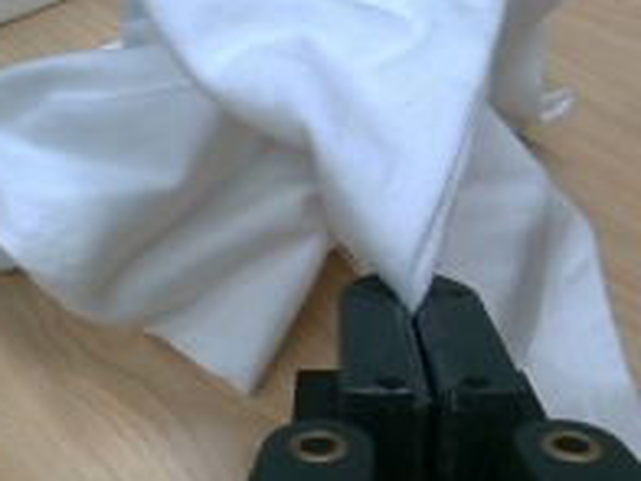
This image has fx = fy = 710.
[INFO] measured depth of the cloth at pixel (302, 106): 0.136 metres
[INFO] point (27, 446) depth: 0.188 metres
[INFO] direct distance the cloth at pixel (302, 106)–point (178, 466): 0.101 metres
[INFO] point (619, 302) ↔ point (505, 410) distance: 0.153 metres
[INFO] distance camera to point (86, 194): 0.175 metres
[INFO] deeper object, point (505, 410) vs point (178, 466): point (178, 466)
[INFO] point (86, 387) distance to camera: 0.201 metres
